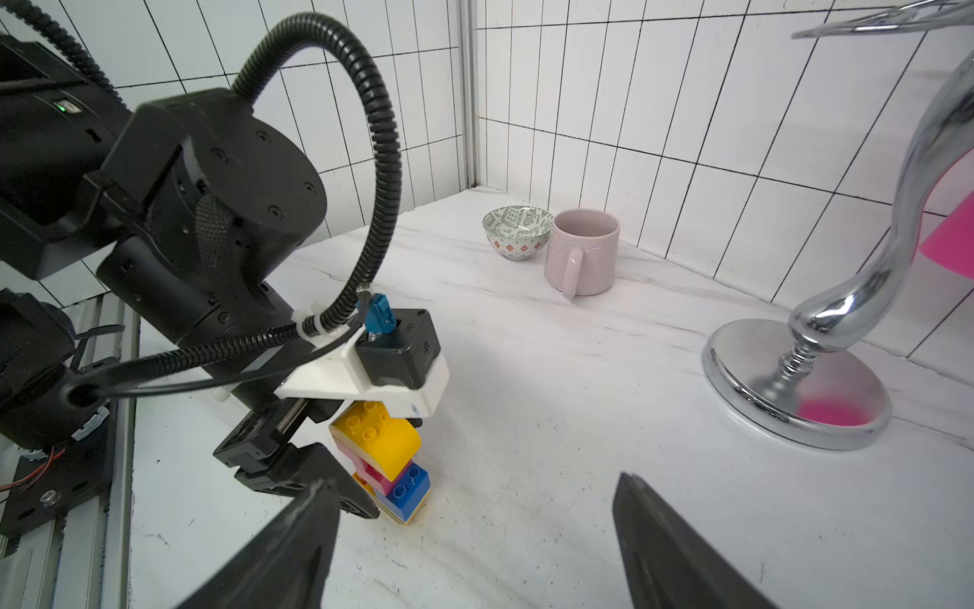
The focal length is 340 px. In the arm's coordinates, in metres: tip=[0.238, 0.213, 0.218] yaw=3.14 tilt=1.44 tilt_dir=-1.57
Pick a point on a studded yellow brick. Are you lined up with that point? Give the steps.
Studded yellow brick: pixel (380, 438)
Spot straight below the gripper: below the image
Error right in the image ≈ -0.066 m
Error up in the image ≈ 0.095 m
Image right, in the arm's axes = (cos(yaw), sin(yaw)) = (cos(3.14), sin(3.14)) = (-1.000, 0.002)
Image up, in the arm's axes = (-sin(yaw), cos(yaw)) = (-0.002, -1.000)
Move = error right × image right + error up × image up = -0.066 × (-1.000, 0.002) + 0.095 × (-0.002, -1.000) = (0.066, -0.095) m
New position = tip + move = (0.238, 0.213) + (0.066, -0.095) = (0.304, 0.118) m
Length of the move = √(0.066² + (-0.095)²) = 0.116 m
Lined up (within 0.02 m)? 0.116 ≥ 0.02, so no
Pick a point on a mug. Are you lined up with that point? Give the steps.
Mug: pixel (583, 246)
Spot straight below the gripper: below the image
Error right in the image ≈ 0.138 m
Error up in the image ≈ 0.355 m
Image right, in the arm's axes = (cos(yaw), sin(yaw)) = (cos(3.14), sin(3.14)) = (-1.000, 0.002)
Image up, in the arm's axes = (-sin(yaw), cos(yaw)) = (-0.002, -1.000)
Move = error right × image right + error up × image up = 0.138 × (-1.000, 0.002) + 0.355 × (-0.002, -1.000) = (-0.139, -0.355) m
New position = tip + move = (0.238, 0.213) + (-0.139, -0.355) = (0.099, -0.142) m
Length of the move = √((-0.139)² + (-0.355)²) = 0.381 m
Lined up (within 0.02 m)? 0.381 ≥ 0.02, so no
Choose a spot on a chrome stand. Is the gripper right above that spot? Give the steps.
Chrome stand: pixel (786, 373)
Spot straight below the gripper: below the image
Error right in the image ≈ 0.312 m
Error up in the image ≈ 0.200 m
Image right, in the arm's axes = (cos(yaw), sin(yaw)) = (cos(3.14), sin(3.14)) = (-1.000, 0.002)
Image up, in the arm's axes = (-sin(yaw), cos(yaw)) = (-0.002, -1.000)
Move = error right × image right + error up × image up = 0.312 × (-1.000, 0.002) + 0.200 × (-0.002, -1.000) = (-0.312, -0.199) m
New position = tip + move = (0.238, 0.213) + (-0.312, -0.199) = (-0.074, 0.014) m
Length of the move = √((-0.312)² + (-0.199)²) = 0.370 m
Lined up (within 0.02 m)? 0.370 ≥ 0.02, so no
